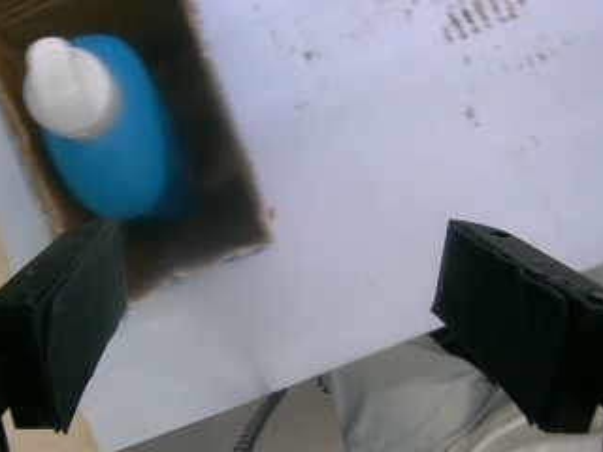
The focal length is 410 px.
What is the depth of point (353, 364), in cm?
49.1
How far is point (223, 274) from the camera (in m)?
0.350
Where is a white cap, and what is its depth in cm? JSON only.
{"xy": [66, 87], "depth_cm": 14.6}
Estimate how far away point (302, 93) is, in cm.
34.1
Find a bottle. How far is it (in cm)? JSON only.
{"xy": [115, 142], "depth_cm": 17.1}
